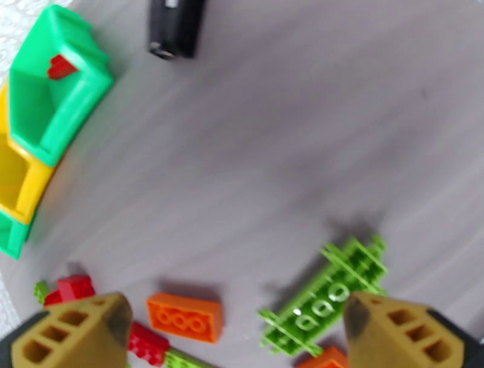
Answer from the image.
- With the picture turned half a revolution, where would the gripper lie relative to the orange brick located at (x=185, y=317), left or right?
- left
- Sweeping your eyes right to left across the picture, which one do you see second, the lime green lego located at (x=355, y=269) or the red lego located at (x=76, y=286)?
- the red lego
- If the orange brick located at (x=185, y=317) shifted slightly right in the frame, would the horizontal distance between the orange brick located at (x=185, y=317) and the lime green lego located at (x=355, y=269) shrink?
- yes
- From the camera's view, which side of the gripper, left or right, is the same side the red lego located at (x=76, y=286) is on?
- left
